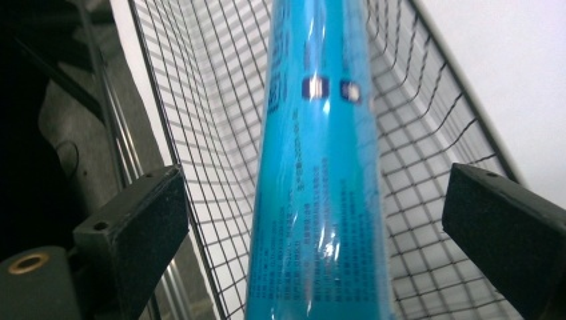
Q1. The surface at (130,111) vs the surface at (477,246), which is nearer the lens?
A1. The surface at (477,246).

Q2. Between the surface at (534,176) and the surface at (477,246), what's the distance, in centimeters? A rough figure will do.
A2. 12 centimeters.

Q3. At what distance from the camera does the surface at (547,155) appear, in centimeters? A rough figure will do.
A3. 16 centimeters.

